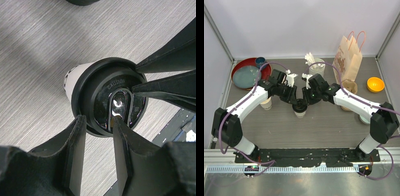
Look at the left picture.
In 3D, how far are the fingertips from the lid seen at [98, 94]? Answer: Approximately 1 in
